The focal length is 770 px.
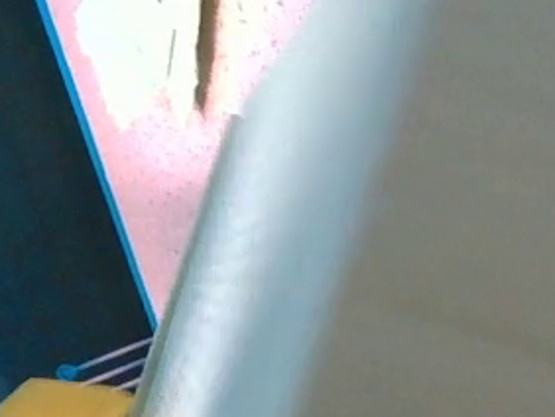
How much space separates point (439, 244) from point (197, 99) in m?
0.376

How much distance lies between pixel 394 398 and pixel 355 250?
0.010 meters

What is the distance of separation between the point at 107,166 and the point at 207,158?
28.6 cm

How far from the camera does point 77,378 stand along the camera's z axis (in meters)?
0.796

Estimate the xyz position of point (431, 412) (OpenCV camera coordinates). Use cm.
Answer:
(1.0, 1.3, 4.9)

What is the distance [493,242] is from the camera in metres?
0.050

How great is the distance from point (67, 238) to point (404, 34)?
0.768m

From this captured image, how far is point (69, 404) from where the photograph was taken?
16.2 cm

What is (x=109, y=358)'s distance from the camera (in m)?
0.806

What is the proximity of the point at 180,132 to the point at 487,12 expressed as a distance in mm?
422

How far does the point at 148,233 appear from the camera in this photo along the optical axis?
0.632 m

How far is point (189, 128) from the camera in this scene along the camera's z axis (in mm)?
446

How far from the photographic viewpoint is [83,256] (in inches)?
31.28

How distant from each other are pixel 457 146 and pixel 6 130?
766mm

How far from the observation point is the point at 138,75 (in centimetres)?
47.4

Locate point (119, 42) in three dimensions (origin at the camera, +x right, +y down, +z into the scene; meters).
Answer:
(-0.093, -0.097, 0.477)

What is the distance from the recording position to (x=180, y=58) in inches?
16.25

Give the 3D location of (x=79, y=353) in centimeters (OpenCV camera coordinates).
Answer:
(-20.2, 14.9, 79.5)
